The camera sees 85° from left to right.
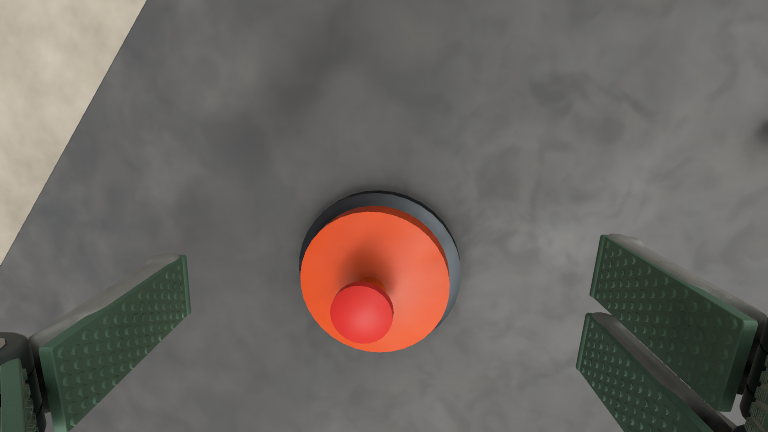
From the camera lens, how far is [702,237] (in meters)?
0.27

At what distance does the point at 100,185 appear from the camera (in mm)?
321

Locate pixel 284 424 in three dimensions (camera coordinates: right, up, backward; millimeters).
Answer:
(-84, -176, -353)

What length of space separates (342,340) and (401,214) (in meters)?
0.10

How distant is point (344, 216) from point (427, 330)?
9.4 cm

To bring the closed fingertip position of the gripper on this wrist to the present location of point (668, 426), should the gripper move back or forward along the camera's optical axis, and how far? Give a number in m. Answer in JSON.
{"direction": "back", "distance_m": 0.051}

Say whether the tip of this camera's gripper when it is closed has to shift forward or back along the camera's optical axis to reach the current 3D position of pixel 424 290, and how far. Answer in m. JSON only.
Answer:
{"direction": "forward", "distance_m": 0.093}

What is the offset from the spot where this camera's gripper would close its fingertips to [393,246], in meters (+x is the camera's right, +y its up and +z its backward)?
(0.004, 0.013, -0.088)

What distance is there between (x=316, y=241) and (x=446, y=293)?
0.298 ft

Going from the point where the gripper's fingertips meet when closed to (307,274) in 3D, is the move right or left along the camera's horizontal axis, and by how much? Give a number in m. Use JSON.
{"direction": "left", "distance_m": 0.053}

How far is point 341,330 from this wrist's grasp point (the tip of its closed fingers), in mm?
77

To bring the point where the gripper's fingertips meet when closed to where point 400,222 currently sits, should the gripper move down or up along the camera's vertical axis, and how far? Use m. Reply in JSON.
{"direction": "up", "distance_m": 0.028}

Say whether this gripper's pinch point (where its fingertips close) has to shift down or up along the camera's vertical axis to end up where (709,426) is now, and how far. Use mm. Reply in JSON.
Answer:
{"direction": "down", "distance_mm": 27}

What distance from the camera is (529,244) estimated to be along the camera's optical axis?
285 millimetres

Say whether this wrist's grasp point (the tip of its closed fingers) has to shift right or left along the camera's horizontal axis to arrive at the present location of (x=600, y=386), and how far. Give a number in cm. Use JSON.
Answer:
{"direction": "right", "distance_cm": 8.1}

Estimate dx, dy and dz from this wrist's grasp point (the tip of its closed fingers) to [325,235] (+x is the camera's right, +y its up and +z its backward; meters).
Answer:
(-0.039, 0.020, -0.098)

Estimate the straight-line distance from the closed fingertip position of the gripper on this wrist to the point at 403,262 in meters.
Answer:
0.09

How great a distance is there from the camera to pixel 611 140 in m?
0.26

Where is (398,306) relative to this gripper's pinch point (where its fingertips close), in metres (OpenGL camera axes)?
(0.008, -0.026, -0.095)

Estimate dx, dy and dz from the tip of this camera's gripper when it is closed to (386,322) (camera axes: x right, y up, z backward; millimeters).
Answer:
(0, -27, -60)
